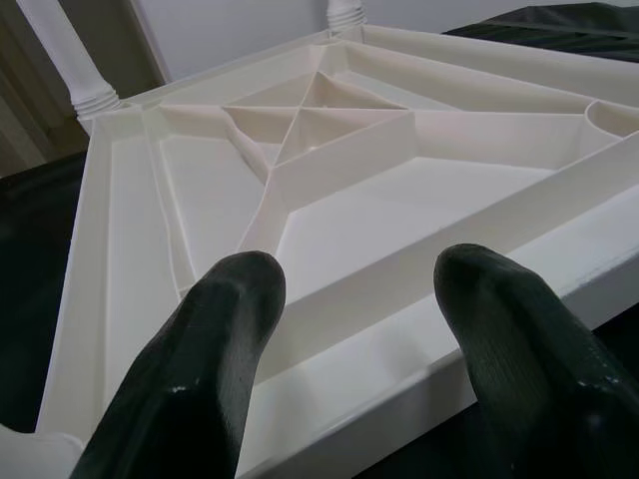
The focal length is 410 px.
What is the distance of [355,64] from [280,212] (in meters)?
0.266

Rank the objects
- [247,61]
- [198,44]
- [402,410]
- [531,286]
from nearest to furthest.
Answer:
[531,286] → [402,410] → [247,61] → [198,44]

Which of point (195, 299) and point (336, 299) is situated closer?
point (195, 299)

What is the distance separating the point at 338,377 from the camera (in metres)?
0.128

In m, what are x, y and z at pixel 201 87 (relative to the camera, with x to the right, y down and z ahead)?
(-0.122, -0.152, 0.404)

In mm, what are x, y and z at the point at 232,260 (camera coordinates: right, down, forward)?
(-20, 5, 89)

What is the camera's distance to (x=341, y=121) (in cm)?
27.7

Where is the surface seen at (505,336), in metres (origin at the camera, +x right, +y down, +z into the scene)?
(0.032, 0.017, 0.071)

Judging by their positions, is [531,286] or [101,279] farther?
[101,279]

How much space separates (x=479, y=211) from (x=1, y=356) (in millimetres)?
224

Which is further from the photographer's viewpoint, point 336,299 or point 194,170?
point 194,170

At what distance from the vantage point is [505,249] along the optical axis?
0.158m

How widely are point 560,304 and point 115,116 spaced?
431 millimetres

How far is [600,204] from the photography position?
0.170 m

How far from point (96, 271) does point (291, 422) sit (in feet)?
0.441

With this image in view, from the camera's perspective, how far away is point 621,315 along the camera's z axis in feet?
0.457

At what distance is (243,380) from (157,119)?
370mm

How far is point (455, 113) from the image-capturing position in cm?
23.5

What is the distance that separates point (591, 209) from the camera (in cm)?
16.9

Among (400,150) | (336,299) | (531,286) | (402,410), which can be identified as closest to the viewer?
(531,286)

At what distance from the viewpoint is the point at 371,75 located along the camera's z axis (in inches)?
15.65

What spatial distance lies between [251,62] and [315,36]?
0.093 meters

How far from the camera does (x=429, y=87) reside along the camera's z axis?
31.5cm
